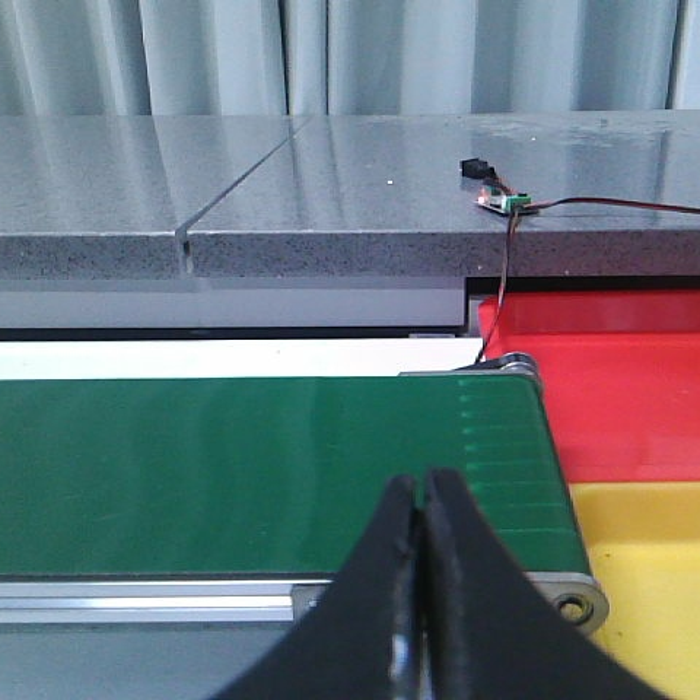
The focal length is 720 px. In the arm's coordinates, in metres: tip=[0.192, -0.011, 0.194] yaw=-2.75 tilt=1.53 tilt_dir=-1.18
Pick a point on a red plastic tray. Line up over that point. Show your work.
Red plastic tray: pixel (674, 385)
Spot straight below the gripper: below the image
Offset right in the image ≈ 0.180 m
Offset up in the image ≈ 0.371 m
Image right, in the arm's axes = (cos(yaw), sin(yaw)) = (cos(-2.75), sin(-2.75)) = (-0.924, -0.382)
Image up, in the arm's axes = (-sin(yaw), cos(yaw)) = (0.382, -0.924)
Move = offset right * image right + offset up * image up = 0.180 * (-0.924, -0.382) + 0.371 * (0.382, -0.924) = (-0.025, -0.412) m
New position = tip + move = (0.192, -0.011) + (-0.025, -0.412) = (0.167, -0.423) m
Length of the move = sqrt((-0.025)^2 + (-0.412)^2) = 0.413 m
Lined up before moving (within 0.02 m)? 0.413 >= 0.02, so no
